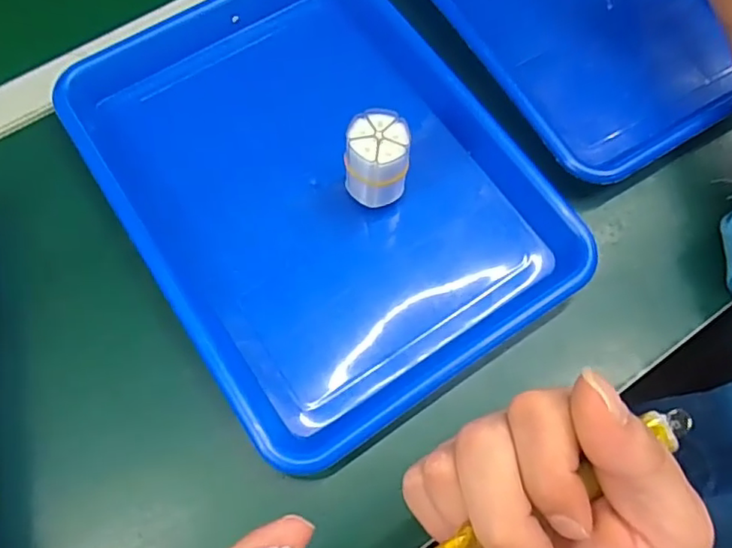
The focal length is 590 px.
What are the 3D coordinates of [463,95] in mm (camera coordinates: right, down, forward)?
(71, -129, 425)

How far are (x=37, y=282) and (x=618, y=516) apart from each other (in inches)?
14.28

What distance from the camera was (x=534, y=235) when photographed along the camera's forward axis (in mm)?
402

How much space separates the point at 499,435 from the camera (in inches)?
7.74

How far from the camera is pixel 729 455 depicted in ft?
1.858

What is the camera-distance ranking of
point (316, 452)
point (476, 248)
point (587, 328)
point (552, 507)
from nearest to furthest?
point (552, 507) < point (316, 452) < point (476, 248) < point (587, 328)

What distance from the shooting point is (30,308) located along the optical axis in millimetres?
378

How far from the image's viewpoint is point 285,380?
14.33 inches

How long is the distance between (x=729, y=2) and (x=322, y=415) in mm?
370

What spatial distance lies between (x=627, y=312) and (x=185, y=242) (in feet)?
2.087

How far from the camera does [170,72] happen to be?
1.464ft

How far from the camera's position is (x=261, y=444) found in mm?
332

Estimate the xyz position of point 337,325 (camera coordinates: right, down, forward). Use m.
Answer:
(-0.019, 0.034, 0.388)

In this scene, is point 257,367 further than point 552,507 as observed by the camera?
Yes

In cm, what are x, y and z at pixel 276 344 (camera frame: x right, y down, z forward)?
(-5.7, 4.5, 37.4)

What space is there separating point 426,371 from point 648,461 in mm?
195

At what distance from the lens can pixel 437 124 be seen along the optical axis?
0.431 m

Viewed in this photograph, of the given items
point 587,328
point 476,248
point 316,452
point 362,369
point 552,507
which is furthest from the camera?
point 587,328

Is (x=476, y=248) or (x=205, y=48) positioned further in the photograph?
(x=205, y=48)

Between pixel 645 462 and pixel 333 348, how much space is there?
227 millimetres

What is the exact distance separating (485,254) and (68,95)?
31.3cm

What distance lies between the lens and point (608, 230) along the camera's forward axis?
0.793 m
